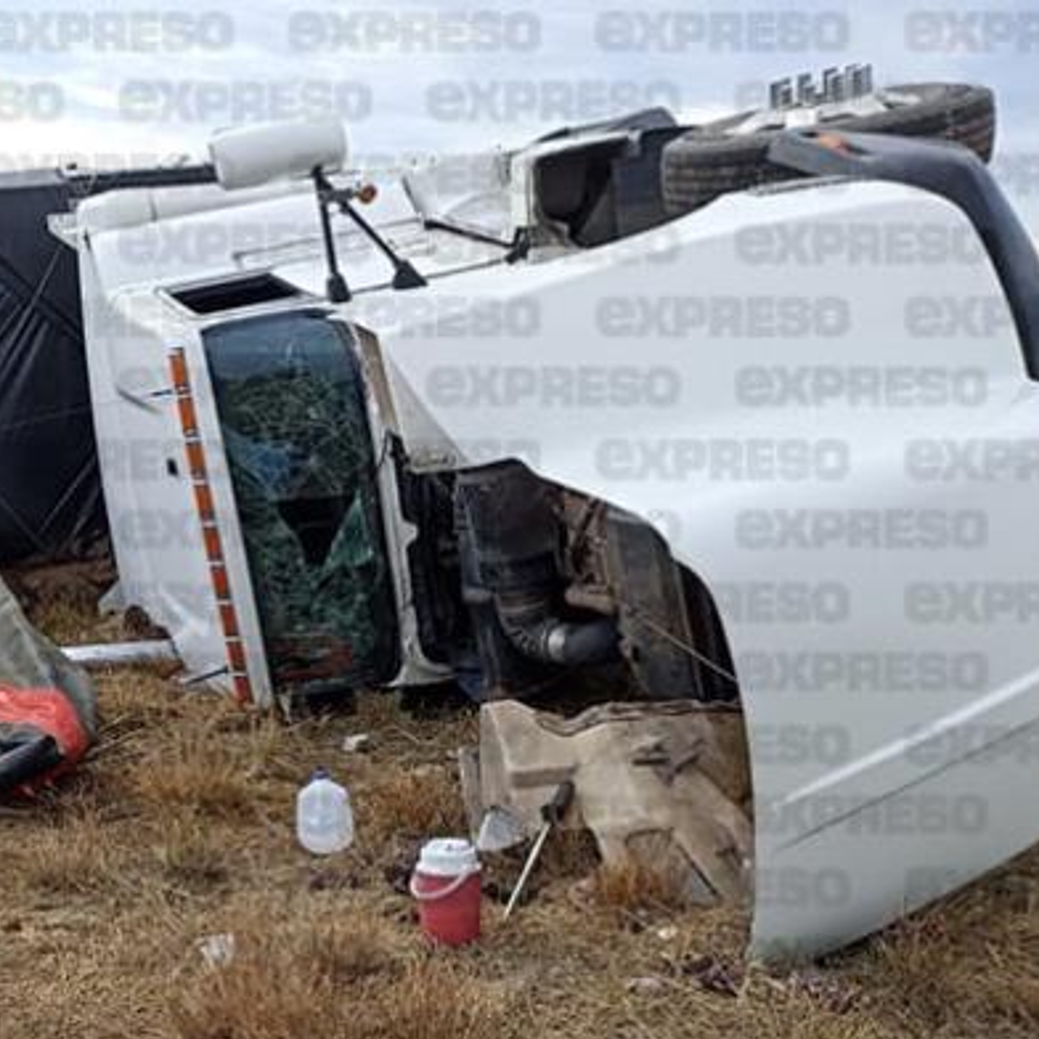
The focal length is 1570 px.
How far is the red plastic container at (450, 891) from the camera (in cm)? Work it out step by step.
Edge pixels: (446, 837), (446, 945)
Physical span ~ 25.5 cm
Apparent span = 945 - 837 = 108 px
Depth = focal length * physical span / apparent span = 1570 * 25.5 / 108 = 370.7 cm
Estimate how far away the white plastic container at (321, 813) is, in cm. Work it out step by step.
Edge pixels: (323, 772), (323, 856)
Physical span ~ 24.0 cm
Apparent span = 856 - 772 = 84 px
Depth = focal length * physical span / apparent span = 1570 * 24.0 / 84 = 448.6 cm
